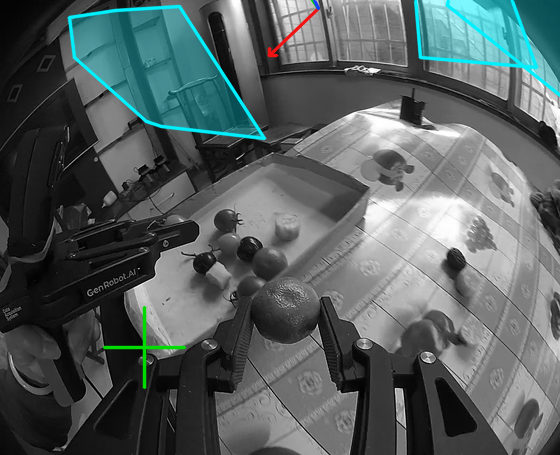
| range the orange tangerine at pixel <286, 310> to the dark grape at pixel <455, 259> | 21.3 centimetres |
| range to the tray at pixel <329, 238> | 21.0 centimetres |
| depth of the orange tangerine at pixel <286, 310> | 10.0 centimetres |
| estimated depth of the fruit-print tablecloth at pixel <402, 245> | 22.9 centimetres |
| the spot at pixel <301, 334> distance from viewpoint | 10.1 centimetres |
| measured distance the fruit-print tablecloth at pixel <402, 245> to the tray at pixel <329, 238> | 10.0 centimetres |
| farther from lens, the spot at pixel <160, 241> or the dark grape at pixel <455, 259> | the dark grape at pixel <455, 259> |
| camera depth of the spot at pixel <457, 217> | 23.9 centimetres |
